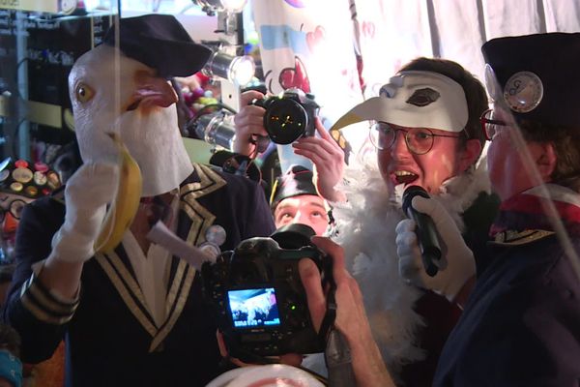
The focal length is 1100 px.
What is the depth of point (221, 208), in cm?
183.8
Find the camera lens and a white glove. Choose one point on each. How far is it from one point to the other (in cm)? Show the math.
Camera lens: at (285, 121), depth ≈ 187.0 cm
White glove: at (449, 247), depth ≈ 185.6 cm
Gap across the image ≈ 34.9 cm
Depth gap = 187.0 − 185.6 = 1.4 cm
Straight-line distance = √(gap across the image² + depth gap²) = √(34.9² + 1.4²) = 34.9 cm
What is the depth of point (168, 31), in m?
1.794
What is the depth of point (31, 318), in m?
1.713
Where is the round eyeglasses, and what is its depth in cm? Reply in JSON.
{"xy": [411, 137], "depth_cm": 192.0}
